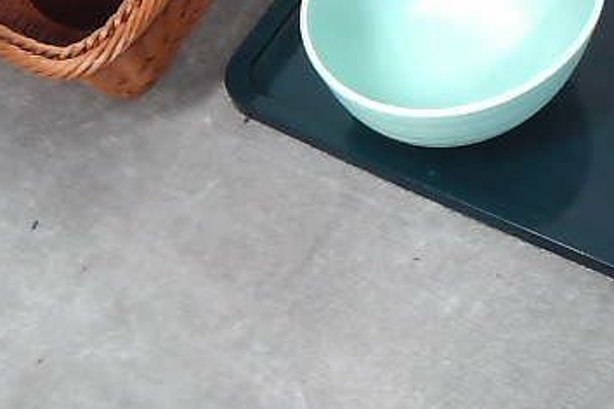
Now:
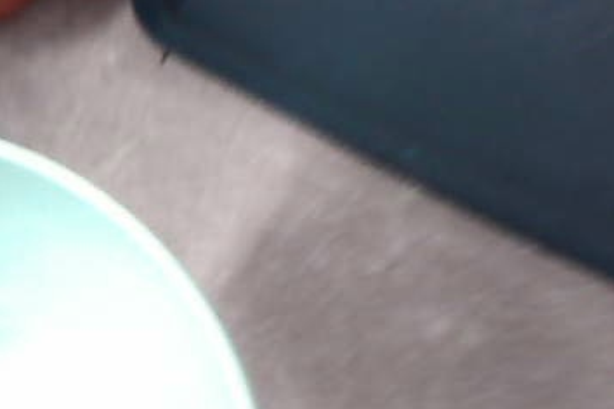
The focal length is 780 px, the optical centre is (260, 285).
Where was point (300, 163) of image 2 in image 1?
[347, 187]
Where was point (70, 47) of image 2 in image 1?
[177, 114]
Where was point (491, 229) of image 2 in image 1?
[495, 231]
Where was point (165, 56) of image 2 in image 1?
[248, 118]
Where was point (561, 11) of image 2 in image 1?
hidden
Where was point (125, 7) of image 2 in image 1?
[220, 87]
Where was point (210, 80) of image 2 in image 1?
[281, 133]
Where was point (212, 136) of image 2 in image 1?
[280, 171]
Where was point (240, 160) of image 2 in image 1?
[300, 187]
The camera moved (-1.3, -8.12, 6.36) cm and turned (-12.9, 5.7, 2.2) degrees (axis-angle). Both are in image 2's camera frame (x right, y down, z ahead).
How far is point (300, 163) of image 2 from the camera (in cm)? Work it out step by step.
In image 1: (347, 187)
Lens distortion: small
Without the rotation = (347, 187) rotated by (12.9, -5.7, -2.2) degrees = (264, -1)
Shift in y = -1 − 163 = -164 px
Pixels from centre = -1 − 285 = -286 px
Depth = (focal length × move down − pixels from centre × move ahead) ÷ shift = (780 × (-8.12) − (-286) × 6.36) ÷ (-164) = (-6333.6 − (-1818.96)) ÷ (-164) = -4514.64 ÷ (-164) = 27.5 cm
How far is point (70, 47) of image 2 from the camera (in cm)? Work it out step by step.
In image 1: (177, 114)
Lens distortion: small
Without the rotation = (177, 114) rotated by (12.9, -5.7, -2.2) degrees = (76, -83)
Shift in y = -83 − 47 = -130 px
Pixels from centre = -83 − 285 = -368 px
Depth = (focal length × move down − pixels from centre × move ahead) ÷ shift = (780 × (-8.12) − (-368) × 6.36) ÷ (-130) = (-6333.6 − (-2340.48)) ÷ (-130) = -3993.12 ÷ (-130) = 30.7 cm
